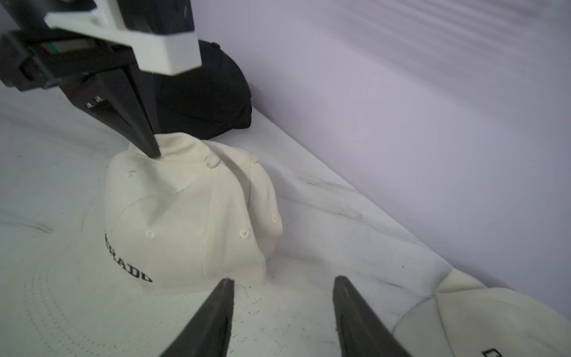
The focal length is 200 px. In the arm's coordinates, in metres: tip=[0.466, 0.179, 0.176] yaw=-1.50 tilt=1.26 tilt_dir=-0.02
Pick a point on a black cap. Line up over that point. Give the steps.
Black cap: pixel (203, 101)
Spot straight below the gripper: (242, 343)
Error right in the picture ≈ -0.118 m
Error up in the picture ≈ 0.292 m
Picture right, in the arm's axes = (cos(yaw), sin(yaw)) = (cos(-1.50), sin(-1.50)) = (0.071, -0.997)
Picture up, in the arm's axes = (-sin(yaw), cos(yaw)) = (0.997, 0.071)
Move = error right × picture right + error up × picture up = -0.118 × (0.071, -0.997) + 0.292 × (0.997, 0.071) = (0.283, 0.138) m
New position = tip + move = (0.466, 0.179) + (0.283, 0.138) = (0.749, 0.317) m
Distance to move = √(0.283² + 0.138²) = 0.315 m
Lined up before the move (within 0.02 m)? 0.315 ≥ 0.02, so no
